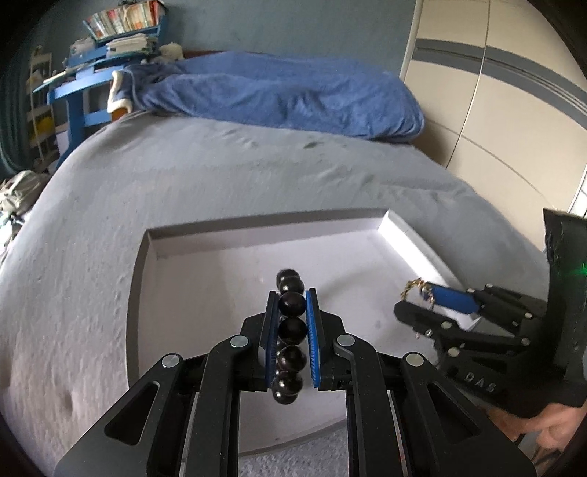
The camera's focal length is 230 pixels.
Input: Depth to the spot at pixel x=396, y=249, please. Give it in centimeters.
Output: Approx. 27.4 centimeters
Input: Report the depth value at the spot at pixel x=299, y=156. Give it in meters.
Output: Approx. 0.482 meters
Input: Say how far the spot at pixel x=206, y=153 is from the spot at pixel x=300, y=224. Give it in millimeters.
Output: Approx. 309 millimeters
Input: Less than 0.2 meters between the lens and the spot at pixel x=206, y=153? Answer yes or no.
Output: No
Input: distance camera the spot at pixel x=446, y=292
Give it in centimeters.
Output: Approx. 15.9 centimeters
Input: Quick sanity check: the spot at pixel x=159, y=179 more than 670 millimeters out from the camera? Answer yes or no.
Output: No
